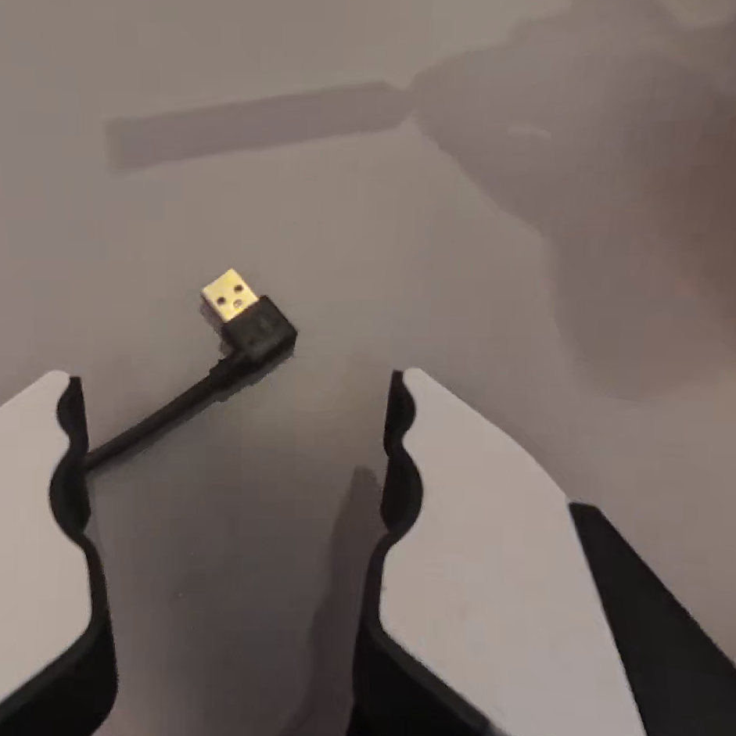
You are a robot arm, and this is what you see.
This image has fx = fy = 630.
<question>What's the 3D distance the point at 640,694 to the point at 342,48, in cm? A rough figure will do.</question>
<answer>About 20 cm, straight-line.</answer>
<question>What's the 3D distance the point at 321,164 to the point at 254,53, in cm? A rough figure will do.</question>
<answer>About 5 cm, straight-line.</answer>
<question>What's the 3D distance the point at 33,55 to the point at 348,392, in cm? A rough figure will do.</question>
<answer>About 15 cm, straight-line.</answer>
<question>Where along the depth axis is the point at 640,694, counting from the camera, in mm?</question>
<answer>It's roughly 69 mm from the lens.</answer>
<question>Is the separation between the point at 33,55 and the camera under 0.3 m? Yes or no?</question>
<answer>yes</answer>
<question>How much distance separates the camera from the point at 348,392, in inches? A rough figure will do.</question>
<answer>Estimated at 7 in.</answer>
